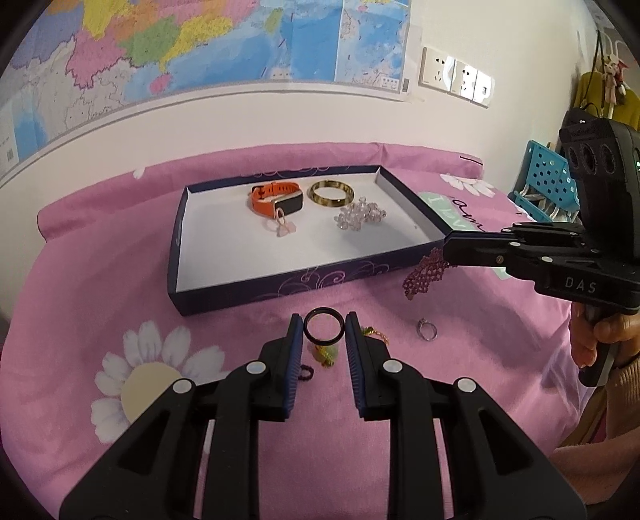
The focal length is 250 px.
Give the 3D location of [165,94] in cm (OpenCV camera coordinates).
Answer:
(-23.4, -24.4, 25.1)

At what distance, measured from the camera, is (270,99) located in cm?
32.4

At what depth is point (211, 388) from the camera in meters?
0.072

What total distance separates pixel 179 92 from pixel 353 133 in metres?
0.309

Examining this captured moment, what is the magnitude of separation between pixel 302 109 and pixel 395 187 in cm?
20.0

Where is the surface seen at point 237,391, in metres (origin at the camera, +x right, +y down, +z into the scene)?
(-0.027, 0.042, 0.066)

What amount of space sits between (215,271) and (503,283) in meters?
0.329

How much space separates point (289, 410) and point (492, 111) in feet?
2.448

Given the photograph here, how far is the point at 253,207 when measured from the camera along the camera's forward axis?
291 mm

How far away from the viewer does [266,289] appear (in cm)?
19.6

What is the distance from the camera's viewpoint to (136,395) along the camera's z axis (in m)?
0.123

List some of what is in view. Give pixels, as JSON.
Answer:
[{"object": "black ring", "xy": [324, 331]}, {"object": "pink ring", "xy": [282, 222]}, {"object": "clear bead bracelet", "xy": [360, 215]}, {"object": "orange watch", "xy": [276, 198]}, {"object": "blue basket", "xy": [548, 180]}, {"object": "silver ring", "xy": [427, 330]}]

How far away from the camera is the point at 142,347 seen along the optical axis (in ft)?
0.505

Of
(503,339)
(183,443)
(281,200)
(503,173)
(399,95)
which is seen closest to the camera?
(183,443)

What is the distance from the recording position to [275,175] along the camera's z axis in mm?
325

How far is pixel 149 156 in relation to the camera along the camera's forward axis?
0.302 metres

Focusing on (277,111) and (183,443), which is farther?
(277,111)

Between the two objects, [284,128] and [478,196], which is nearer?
[284,128]
